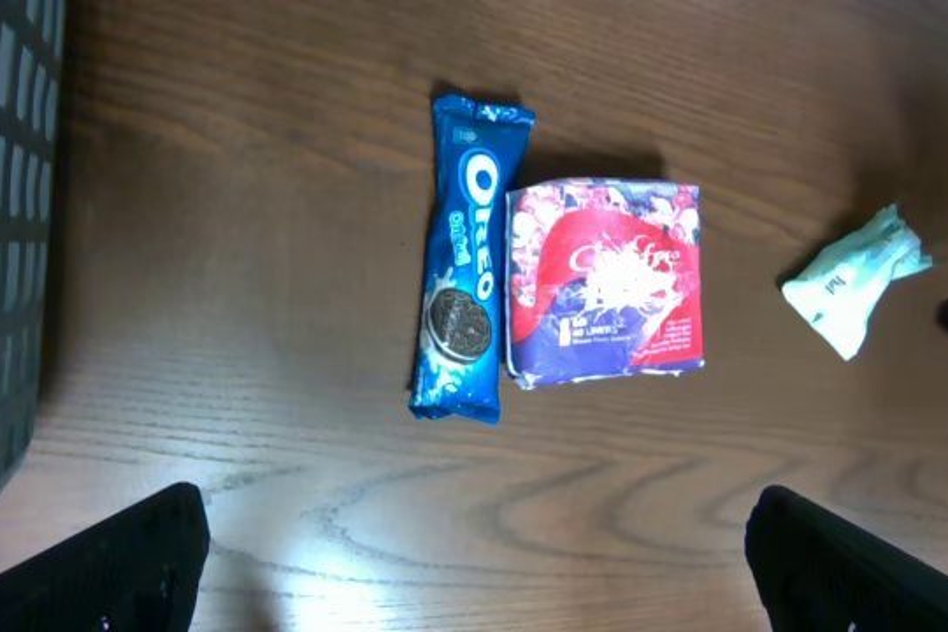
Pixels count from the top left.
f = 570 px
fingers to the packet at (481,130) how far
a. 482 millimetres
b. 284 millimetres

b

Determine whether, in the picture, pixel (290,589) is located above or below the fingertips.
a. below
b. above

a

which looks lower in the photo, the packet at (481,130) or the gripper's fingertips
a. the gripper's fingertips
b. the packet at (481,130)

a

